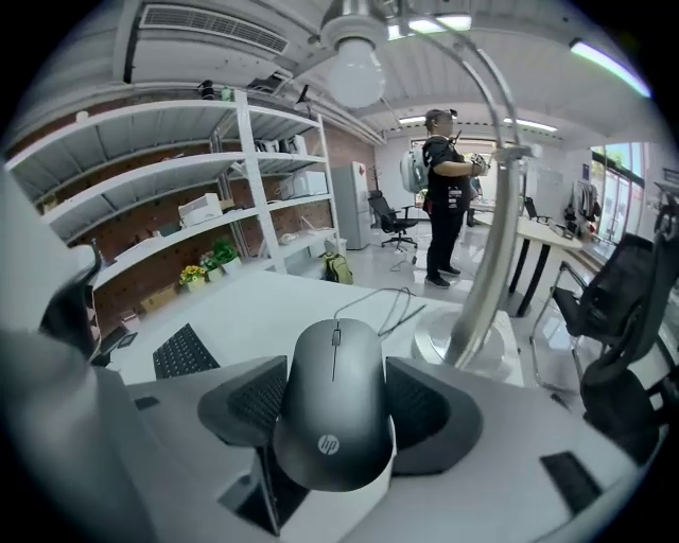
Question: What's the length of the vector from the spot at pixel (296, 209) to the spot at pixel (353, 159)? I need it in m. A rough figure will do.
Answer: 2.30 metres

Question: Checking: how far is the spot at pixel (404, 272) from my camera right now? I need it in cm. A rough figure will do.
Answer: 202 centimetres

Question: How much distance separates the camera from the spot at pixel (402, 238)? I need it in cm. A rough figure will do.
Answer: 272 centimetres

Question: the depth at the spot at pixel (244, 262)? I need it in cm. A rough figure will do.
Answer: 131 centimetres

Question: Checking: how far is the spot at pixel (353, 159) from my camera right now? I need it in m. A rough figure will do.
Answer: 3.27 metres

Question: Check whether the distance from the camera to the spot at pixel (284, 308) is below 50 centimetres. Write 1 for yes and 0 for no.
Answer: 1

